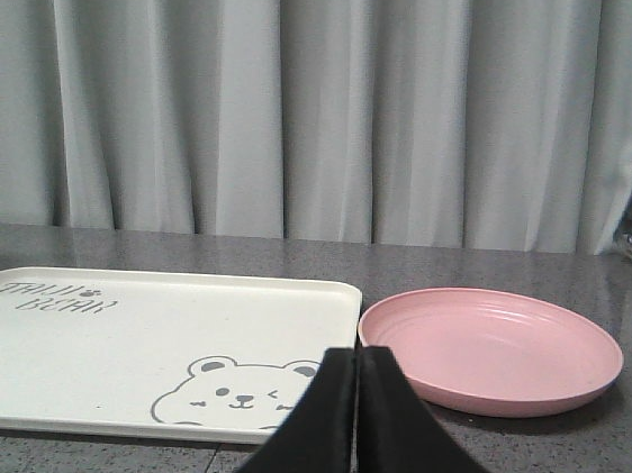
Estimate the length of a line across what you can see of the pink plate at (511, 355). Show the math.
Physical span ≈ 19.0 cm
Opposite edges: (358, 334), (619, 371)
Span in the image = √((619 − 358)² + (371 − 334)²) = 264 px
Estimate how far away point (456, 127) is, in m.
0.744
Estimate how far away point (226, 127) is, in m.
0.772
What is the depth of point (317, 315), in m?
0.525
